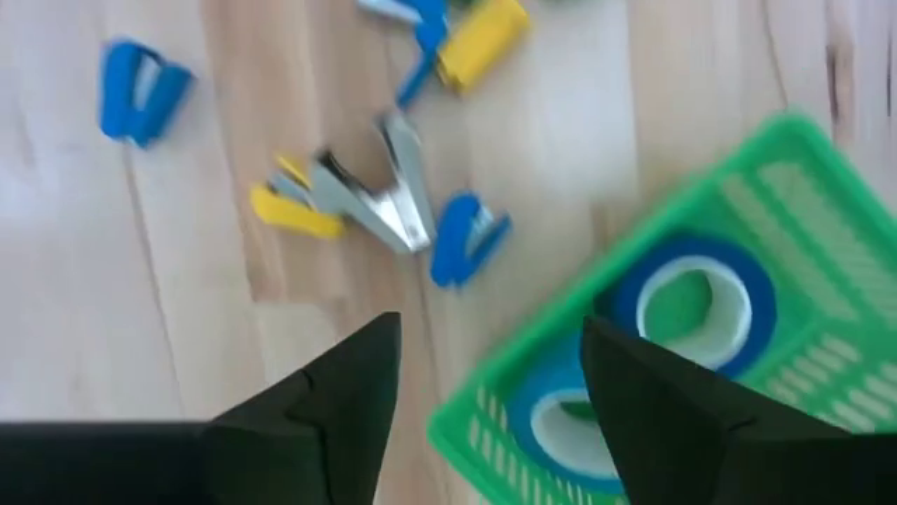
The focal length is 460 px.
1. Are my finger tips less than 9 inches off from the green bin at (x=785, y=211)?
yes
